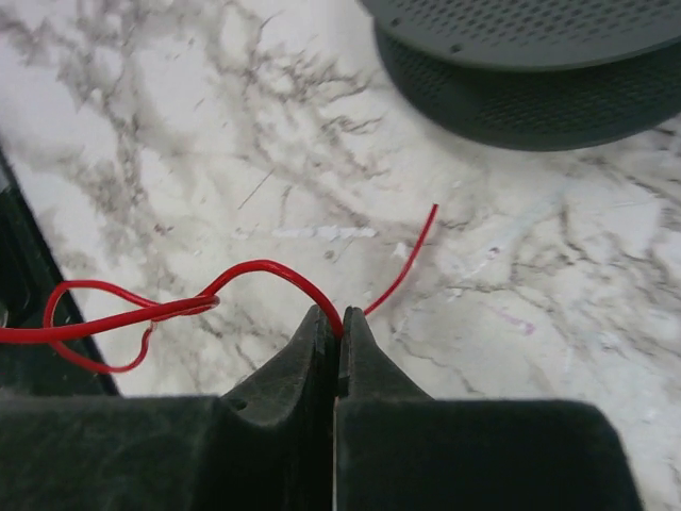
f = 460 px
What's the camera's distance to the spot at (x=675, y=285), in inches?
7.3 inches from the camera.
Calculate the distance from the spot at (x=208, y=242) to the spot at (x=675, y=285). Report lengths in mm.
Approximately 237 millimetres.
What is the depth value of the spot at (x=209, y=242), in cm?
About 27.6 centimetres.
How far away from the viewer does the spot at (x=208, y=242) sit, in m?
Around 0.276 metres.
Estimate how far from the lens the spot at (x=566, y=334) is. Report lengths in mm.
Close to 196 millimetres.
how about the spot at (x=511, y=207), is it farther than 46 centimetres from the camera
No
